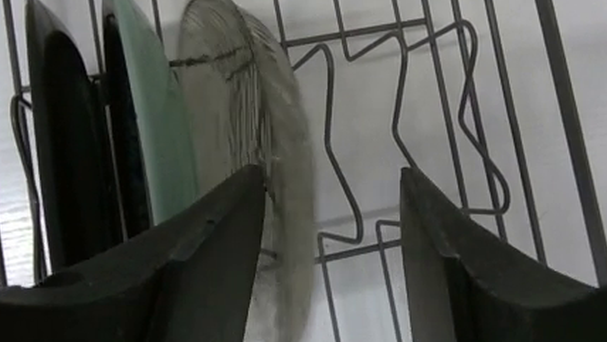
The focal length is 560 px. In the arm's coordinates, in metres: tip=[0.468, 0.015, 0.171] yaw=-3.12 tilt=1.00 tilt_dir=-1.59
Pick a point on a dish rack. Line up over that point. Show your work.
Dish rack: pixel (434, 40)
Where the gripper would land: (321, 180)
Error right in the image: about 0.062 m
Error up in the image: about 0.078 m
Image right, in the arm's axes = (cos(yaw), sin(yaw)) = (cos(-3.12), sin(-3.12)) = (-1.000, -0.022)
Image up, in the arm's axes = (-sin(yaw), cos(yaw)) = (0.022, -1.000)
Move = error right * image right + error up * image up = 0.062 * (-1.000, -0.022) + 0.078 * (0.022, -1.000) = (-0.060, -0.079) m
New position = tip + move = (0.468, 0.015) + (-0.060, -0.079) = (0.408, -0.064) m
Length of the move = sqrt((-0.060)^2 + (-0.079)^2) = 0.099 m
Lined up to begin with (within 0.02 m)? 0.099 >= 0.02, so no
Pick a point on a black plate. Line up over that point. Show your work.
Black plate: pixel (70, 127)
Where the gripper would land: (321, 180)
Error right in the image: about -0.078 m
Error up in the image: about 0.015 m
Image right, in the arm's axes = (cos(yaw), sin(yaw)) = (cos(-3.12), sin(-3.12)) = (-1.000, -0.022)
Image up, in the arm's axes = (-sin(yaw), cos(yaw)) = (0.022, -1.000)
Move = error right * image right + error up * image up = -0.078 * (-1.000, -0.022) + 0.015 * (0.022, -1.000) = (0.078, -0.013) m
New position = tip + move = (0.468, 0.015) + (0.078, -0.013) = (0.546, 0.002) m
Length of the move = sqrt(0.078^2 + (-0.013)^2) = 0.079 m
Lined up to begin with (within 0.02 m)? 0.079 >= 0.02, so no
